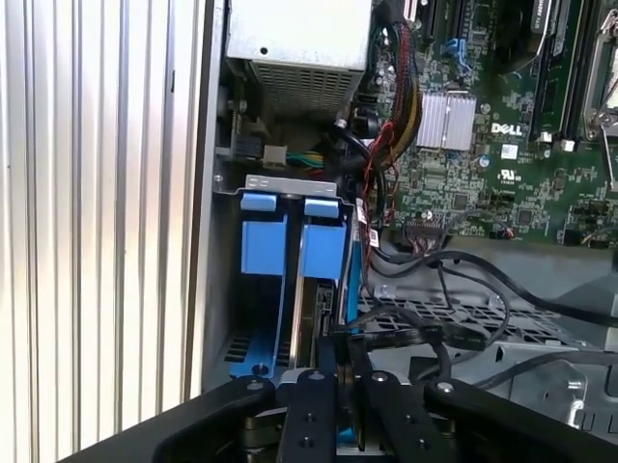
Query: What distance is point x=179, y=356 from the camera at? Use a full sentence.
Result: Point x=179, y=356 sits 35.1 centimetres from the camera.
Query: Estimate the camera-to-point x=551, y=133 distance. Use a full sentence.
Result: Point x=551, y=133 is at a depth of 29.4 centimetres.
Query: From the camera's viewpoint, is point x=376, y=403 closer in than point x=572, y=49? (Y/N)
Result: Y
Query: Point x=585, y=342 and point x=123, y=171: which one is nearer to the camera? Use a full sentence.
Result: In the comparison between point x=585, y=342 and point x=123, y=171, the closer to the camera is point x=585, y=342.
